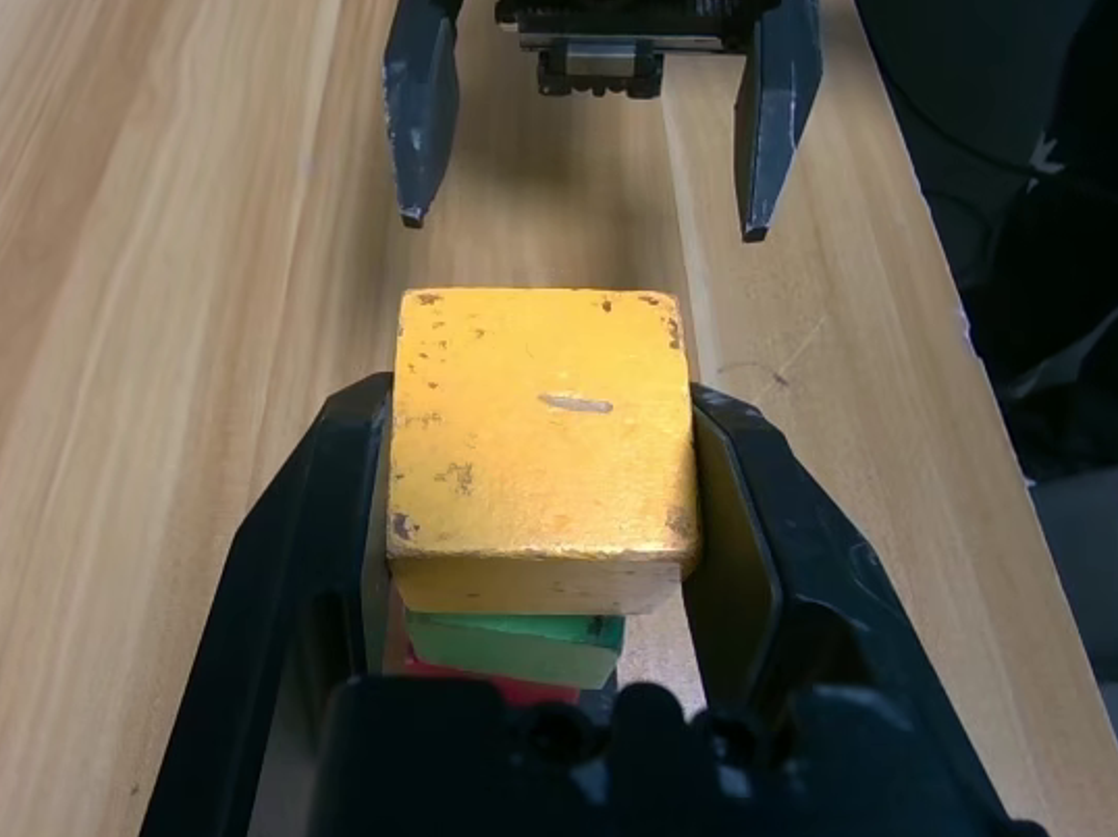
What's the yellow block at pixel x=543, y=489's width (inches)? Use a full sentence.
Side to side, the width of the yellow block at pixel x=543, y=489 is about 1.5 inches.
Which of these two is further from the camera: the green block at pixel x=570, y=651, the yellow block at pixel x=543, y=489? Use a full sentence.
Ranking the green block at pixel x=570, y=651 and the yellow block at pixel x=543, y=489 by depth, the farther comes out as the green block.
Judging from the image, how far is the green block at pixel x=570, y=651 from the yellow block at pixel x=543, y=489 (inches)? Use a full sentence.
The green block at pixel x=570, y=651 and the yellow block at pixel x=543, y=489 are 1.6 inches apart.
